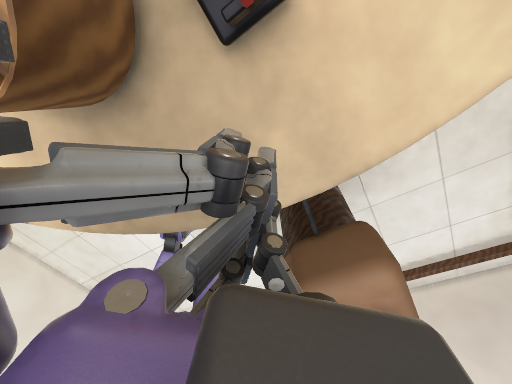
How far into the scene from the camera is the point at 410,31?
0.220 metres

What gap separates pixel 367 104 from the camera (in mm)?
261

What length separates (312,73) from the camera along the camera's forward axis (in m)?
0.246

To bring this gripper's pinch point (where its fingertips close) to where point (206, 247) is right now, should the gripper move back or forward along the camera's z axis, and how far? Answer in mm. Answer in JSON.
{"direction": "back", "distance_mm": 97}

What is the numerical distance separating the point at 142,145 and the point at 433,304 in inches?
84.69

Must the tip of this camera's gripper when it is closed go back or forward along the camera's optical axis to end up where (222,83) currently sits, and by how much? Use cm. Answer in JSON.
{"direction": "forward", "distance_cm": 10.3}

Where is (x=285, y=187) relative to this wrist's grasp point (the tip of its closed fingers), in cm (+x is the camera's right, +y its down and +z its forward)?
(4.9, -1.3, 17.9)

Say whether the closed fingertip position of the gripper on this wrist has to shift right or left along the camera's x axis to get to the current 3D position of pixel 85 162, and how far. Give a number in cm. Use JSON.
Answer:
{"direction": "left", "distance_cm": 3.9}

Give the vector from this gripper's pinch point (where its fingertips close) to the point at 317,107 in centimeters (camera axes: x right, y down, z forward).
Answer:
(8.2, -12.0, 11.2)

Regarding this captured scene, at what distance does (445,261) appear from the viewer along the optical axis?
136.6cm

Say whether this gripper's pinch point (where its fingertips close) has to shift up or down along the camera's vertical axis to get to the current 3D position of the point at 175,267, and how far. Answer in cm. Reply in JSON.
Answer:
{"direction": "down", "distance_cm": 1.6}

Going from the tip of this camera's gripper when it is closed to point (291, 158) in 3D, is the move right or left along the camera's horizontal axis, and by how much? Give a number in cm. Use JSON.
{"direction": "right", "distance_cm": 5.4}

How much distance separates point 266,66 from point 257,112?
55mm

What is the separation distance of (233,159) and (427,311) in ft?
7.004

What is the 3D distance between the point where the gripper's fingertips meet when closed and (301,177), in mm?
186

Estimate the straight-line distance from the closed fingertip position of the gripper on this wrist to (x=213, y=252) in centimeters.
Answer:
9.8

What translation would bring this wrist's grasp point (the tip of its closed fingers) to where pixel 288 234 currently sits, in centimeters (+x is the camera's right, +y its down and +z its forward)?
(12.3, 15.8, 59.5)

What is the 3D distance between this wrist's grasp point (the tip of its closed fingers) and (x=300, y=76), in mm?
187

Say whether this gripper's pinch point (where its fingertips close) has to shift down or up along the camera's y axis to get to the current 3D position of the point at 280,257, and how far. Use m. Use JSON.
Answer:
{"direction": "down", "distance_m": 0.027}

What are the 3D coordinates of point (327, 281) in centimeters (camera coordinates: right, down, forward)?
(16.1, 20.2, 44.0)
